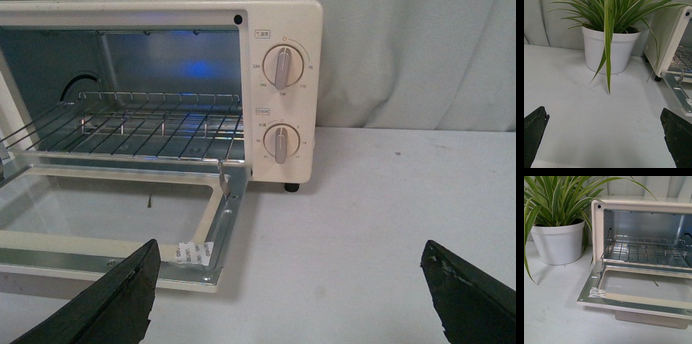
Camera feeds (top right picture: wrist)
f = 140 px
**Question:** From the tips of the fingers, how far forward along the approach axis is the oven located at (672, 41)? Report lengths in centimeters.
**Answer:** Around 25.6 cm forward.

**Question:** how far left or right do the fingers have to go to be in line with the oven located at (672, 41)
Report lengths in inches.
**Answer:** Something like 7.4 in to the right.

